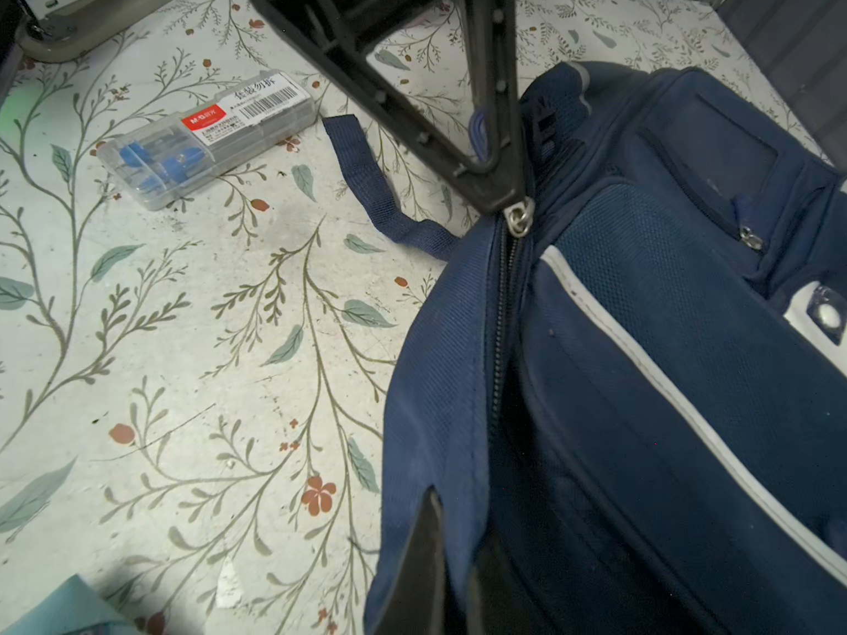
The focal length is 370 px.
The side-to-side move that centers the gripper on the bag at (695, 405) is eleven centimetres right.
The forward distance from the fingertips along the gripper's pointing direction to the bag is seven centimetres.
